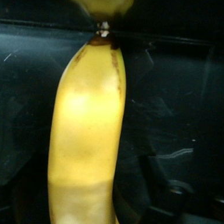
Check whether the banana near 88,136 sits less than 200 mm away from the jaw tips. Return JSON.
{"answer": true}
